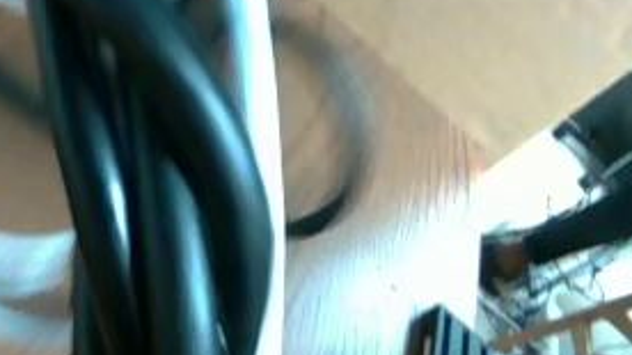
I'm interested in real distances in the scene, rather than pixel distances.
Point 449,273 and point 172,326 sit about 0.673 m from each other.
The range from the camera to point 415,246 is 0.714 m.
The z-distance from the camera to point 415,340 is 0.624 m.
Of point 282,46 and point 172,326, the camera is farther from point 282,46.
